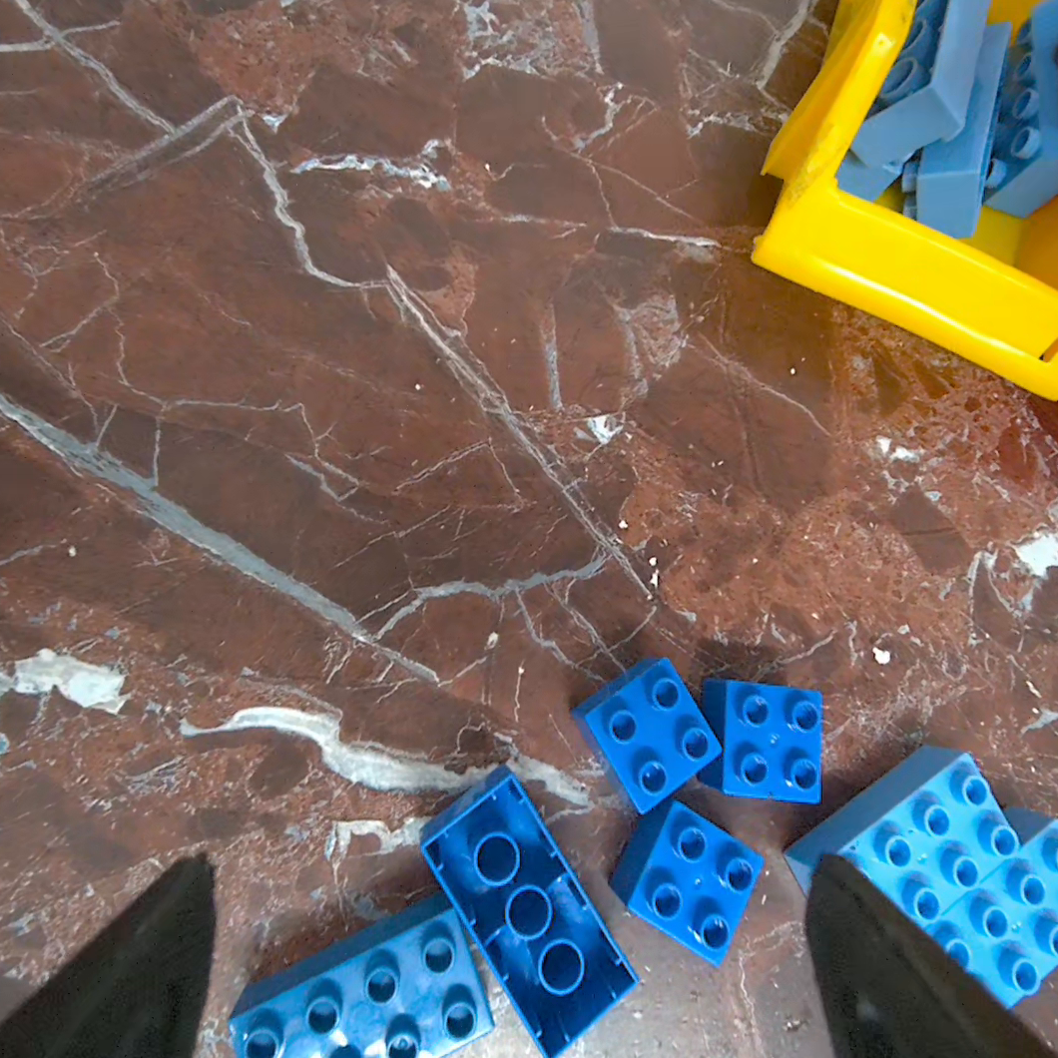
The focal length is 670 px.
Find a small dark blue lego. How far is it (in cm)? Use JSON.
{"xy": [688, 870], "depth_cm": 19.7}
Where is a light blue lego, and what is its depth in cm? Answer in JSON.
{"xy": [375, 1007], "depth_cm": 17.6}
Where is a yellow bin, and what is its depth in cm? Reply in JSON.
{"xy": [1034, 300], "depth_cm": 22.0}
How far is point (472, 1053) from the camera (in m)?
0.198
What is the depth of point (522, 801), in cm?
19.0
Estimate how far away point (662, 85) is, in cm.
26.7
